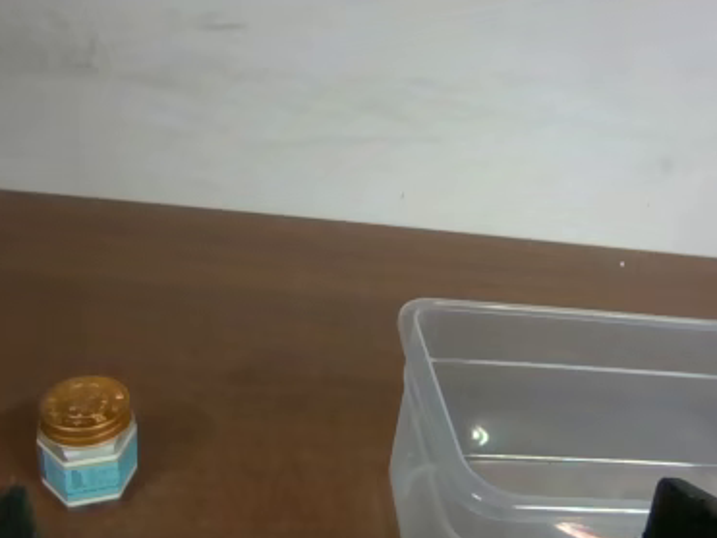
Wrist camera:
Let me know the depth of the surface at [592, 295].
1) 38.5 cm
2) 58.2 cm
3) 25.5 cm
Answer:
2)
How far back from the lens is the surface at [625, 246]?
1) 69.8 cm
2) 131.8 cm
Answer:
1)
Assess if the surface at [482, 411] is at a larger distance from the camera than the surface at [377, 57].
1) No
2) Yes
Answer:
1)
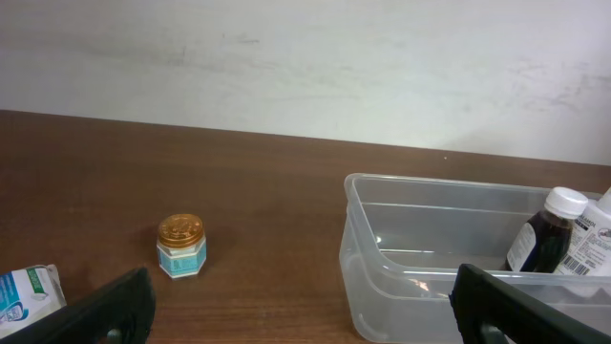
Let me know the depth of the surface at [511, 290].
1) 34.3 cm
2) 16.1 cm
3) 3.5 cm
4) 7.5 cm
Answer:
4)
How far back from the lens is the surface at [444, 112]?
1) 64.4 cm
2) 26.3 cm
3) 41.2 cm
Answer:
1)
Assess if the surface at [284, 41] is at a larger distance from the camera than the surface at [516, 244].
1) No
2) Yes
Answer:
2)
